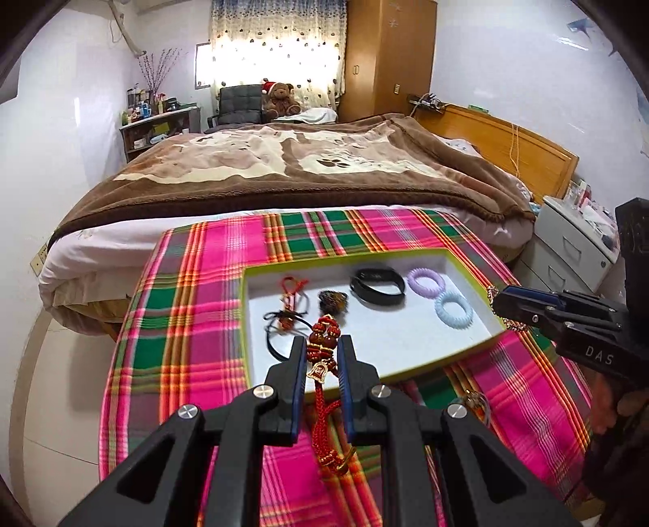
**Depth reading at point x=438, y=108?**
about 140.9 cm

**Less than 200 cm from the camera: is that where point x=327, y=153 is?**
yes

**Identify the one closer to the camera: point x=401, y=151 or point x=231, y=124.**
point x=401, y=151

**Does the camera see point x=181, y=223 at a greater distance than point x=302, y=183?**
no

